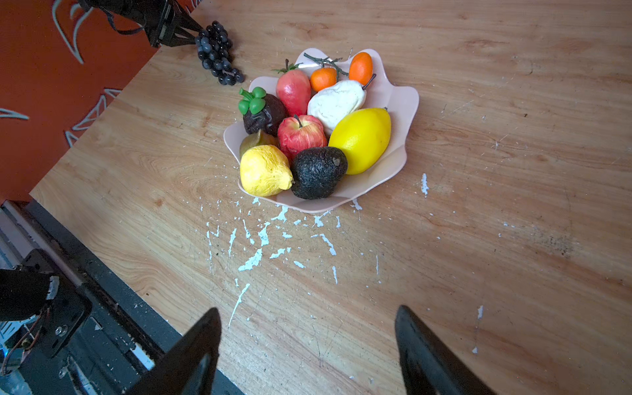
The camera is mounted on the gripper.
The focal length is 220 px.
Looking through the camera, which side of the yellow lemon does the yellow pear at x=265, y=171 not sit on, left or right?
=> right
In a left-right flipped copy of this picture, which side would the yellow lemon be on relative to the yellow pear at x=265, y=171, right or left?
=> left
